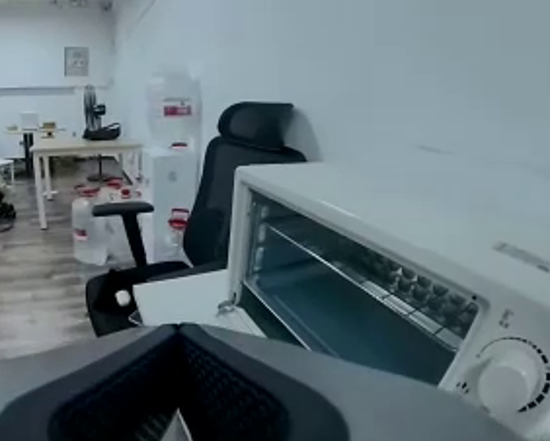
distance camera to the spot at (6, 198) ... 235 cm
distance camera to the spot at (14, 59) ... 320 cm
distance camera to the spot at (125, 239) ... 201 cm
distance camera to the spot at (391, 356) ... 40 cm
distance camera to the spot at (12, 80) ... 332 cm
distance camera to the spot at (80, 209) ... 176 cm
